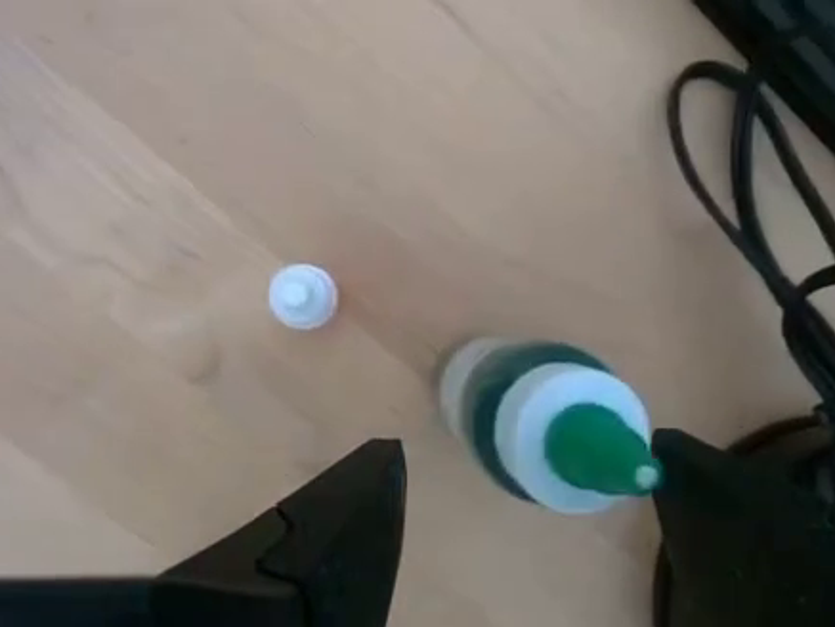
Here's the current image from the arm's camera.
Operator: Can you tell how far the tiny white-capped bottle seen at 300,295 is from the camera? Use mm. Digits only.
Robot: 151
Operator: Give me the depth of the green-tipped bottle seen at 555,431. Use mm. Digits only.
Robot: 106
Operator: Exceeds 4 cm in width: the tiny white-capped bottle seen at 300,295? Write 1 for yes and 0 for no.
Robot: 0
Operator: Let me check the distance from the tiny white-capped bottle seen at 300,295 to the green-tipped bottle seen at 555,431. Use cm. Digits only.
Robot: 8
